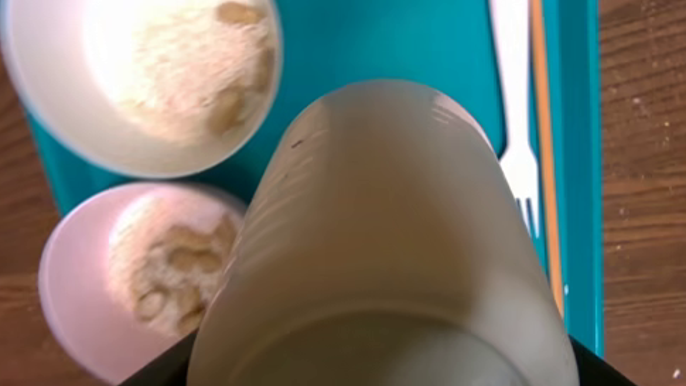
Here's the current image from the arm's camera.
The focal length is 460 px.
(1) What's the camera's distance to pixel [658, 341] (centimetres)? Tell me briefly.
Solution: Pixel [658, 341] is at a depth of 30.1 centimetres.
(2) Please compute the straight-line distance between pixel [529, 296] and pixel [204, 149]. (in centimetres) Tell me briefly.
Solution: The distance from pixel [529, 296] to pixel [204, 149] is 20.3 centimetres.
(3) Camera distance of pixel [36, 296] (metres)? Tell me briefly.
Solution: The depth of pixel [36, 296] is 0.299 metres.
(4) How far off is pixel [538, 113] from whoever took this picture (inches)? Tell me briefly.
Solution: Pixel [538, 113] sits 10.0 inches from the camera.
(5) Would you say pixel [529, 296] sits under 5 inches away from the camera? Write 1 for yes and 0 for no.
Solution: 1
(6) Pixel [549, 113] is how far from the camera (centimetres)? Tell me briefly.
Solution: Pixel [549, 113] is at a depth of 25.5 centimetres.
